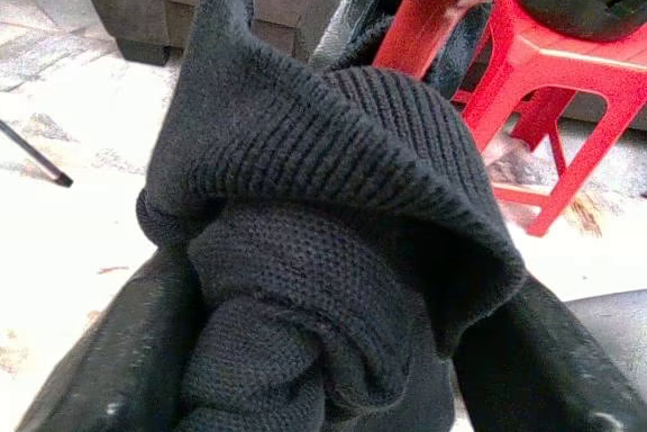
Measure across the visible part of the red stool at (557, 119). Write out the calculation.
Actual size: about 28.7 cm
Endpoints: (475, 89), (615, 140)
Size in the image = sqrt((615 - 475)^2 + (140 - 89)^2) = 149 px
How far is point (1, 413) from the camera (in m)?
0.750
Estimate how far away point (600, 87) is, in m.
0.772
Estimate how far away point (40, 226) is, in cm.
94.1
